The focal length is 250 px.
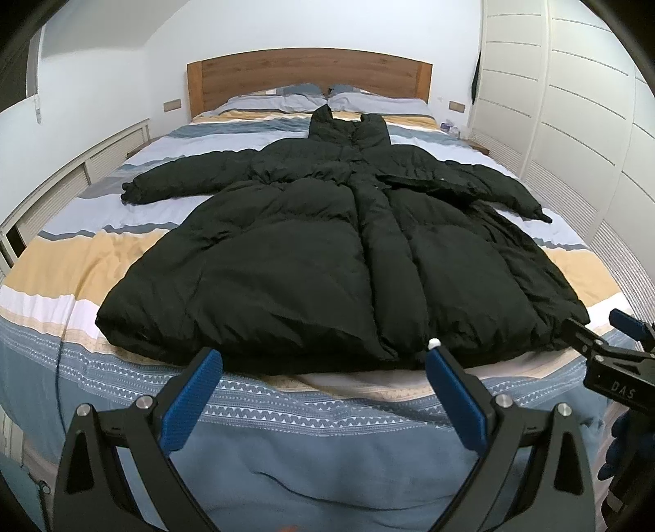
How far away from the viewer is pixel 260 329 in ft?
0.55

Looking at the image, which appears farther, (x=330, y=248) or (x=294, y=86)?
(x=294, y=86)

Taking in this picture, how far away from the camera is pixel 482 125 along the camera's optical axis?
1.51 m

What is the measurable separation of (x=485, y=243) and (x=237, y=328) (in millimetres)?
321

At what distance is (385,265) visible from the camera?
220 millimetres

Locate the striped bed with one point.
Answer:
(82,262)

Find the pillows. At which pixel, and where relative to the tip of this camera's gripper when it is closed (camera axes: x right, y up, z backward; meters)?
(287, 98), offset (-0.237, 1.164, -1.184)

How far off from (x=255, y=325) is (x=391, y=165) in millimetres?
542

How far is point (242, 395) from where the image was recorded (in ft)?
0.58

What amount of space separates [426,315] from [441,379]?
4.33 inches

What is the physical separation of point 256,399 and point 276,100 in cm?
167.8

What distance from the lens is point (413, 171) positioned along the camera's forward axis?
51.4 centimetres

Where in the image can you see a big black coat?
[328,246]

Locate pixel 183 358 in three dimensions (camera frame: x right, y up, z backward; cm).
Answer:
(-11.8, -7.0, -17.9)

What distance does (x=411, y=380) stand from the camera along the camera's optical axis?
0.677 feet

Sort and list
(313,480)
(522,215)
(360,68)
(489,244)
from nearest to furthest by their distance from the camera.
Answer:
(313,480)
(489,244)
(522,215)
(360,68)

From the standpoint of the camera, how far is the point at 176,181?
17.95 inches

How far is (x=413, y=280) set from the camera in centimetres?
21.1

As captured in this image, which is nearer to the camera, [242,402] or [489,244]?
[242,402]

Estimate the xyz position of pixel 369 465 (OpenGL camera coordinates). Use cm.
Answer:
(3.5, -14.7, -15.0)
